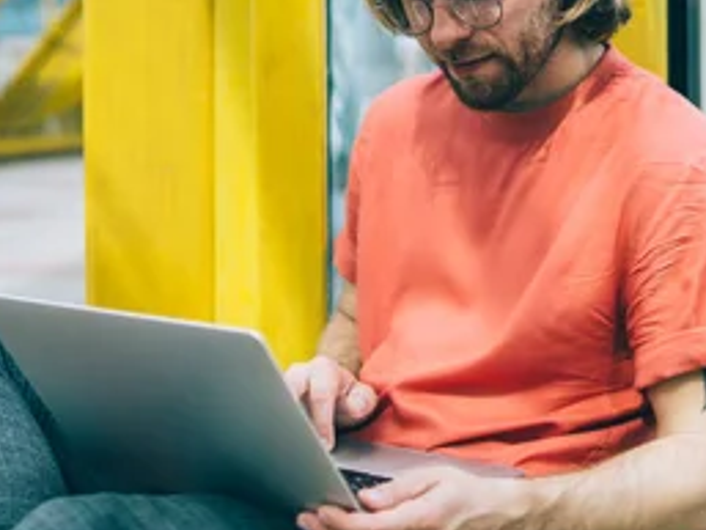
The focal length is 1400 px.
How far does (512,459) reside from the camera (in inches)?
63.1

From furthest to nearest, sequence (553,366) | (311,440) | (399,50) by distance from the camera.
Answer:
(399,50) → (553,366) → (311,440)

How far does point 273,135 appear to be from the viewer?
2863 millimetres

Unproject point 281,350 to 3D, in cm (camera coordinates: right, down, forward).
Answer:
(-15, 17, 291)

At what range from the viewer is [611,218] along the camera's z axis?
154 centimetres

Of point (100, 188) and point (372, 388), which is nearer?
point (372, 388)

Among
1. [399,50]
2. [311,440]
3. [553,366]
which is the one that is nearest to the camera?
[311,440]

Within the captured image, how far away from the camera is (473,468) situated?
5.14ft

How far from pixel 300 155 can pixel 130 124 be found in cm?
46

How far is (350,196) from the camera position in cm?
194

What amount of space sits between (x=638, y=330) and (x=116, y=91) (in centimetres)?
188

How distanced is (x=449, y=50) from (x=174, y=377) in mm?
507

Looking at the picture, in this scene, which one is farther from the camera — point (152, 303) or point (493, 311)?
point (152, 303)

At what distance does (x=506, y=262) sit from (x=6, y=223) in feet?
33.9

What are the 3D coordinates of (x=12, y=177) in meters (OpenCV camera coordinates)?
(-4.66, -1.21, 19.34)

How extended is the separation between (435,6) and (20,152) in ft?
80.9

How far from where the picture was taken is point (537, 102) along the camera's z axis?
169 cm

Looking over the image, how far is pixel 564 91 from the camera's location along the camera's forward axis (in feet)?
5.50

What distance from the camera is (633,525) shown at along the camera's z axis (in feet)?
4.58

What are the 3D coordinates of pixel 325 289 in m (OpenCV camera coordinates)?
(-0.06, 0.05, 2.92)

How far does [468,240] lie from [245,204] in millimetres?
1329

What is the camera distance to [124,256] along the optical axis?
3148 mm

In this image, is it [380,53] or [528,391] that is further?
[380,53]
